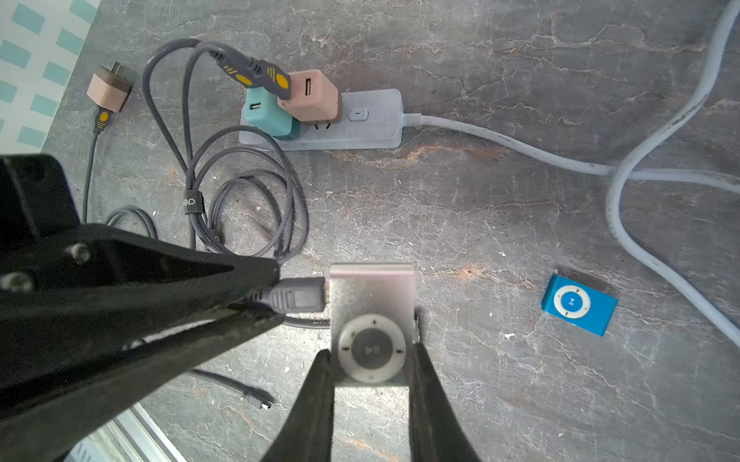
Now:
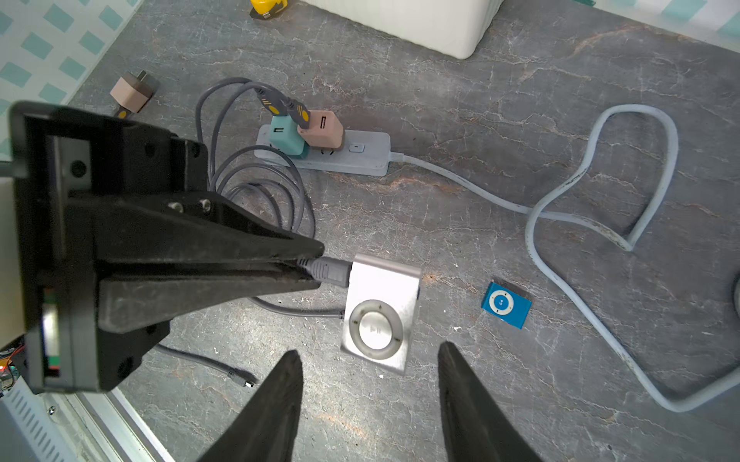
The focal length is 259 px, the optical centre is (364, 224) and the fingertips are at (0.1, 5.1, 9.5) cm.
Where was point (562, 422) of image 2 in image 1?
[669, 458]
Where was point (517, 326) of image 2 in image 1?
[597, 332]
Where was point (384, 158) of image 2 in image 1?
[395, 123]
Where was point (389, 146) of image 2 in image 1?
[401, 106]
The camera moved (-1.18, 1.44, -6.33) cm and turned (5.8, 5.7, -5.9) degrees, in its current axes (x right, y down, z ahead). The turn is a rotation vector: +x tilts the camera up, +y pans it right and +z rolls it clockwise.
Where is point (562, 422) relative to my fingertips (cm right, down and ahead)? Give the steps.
Match in image 1: (669, 458)
Lens distortion: small
Without the rotation = (669, 458) rotated by (-5.8, -5.7, 5.9) degrees = (615, 512)
Parallax in y = 512 - 422 = 90 px
Pixels from centre = 512 - 224 = 288 px
Depth = (focal length * move down - pixels from centre * move ahead) / parallax = (259 * 1.44 - 288 * (-6.33)) / 90 = (372.96 - (-1823.04)) / 90 = 2196 / 90 = 24.4 cm
Right of the camera: about 18.7 cm
Down from the camera: about 17.6 cm
From the fingertips = (right, down, depth) - fingertips = (18.7, 17.6, 24.4) - (0.1, 5.1, 9.5) = (18.6, 12.5, 14.9) cm
If I closed now, would that point be between the fingertips? no
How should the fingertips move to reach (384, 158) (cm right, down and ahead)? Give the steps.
Match in image 1: (395, 123)
Lens distortion: small
Without the rotation = (395, 123) rotated by (-5.8, -5.7, 5.9) degrees = (377, 155)
Parallax in x = 377 - 384 = -7 px, too small to triangulate
Depth by eye: about 30.0 cm
Right of the camera: about 2.3 cm
Down from the camera: about -7.1 cm
From the fingertips = (right, down, depth) - fingertips = (2.3, -7.1, 30.0) - (0.1, 5.1, 9.5) = (2.2, -12.2, 20.5) cm
If I closed now, would that point be between the fingertips? no
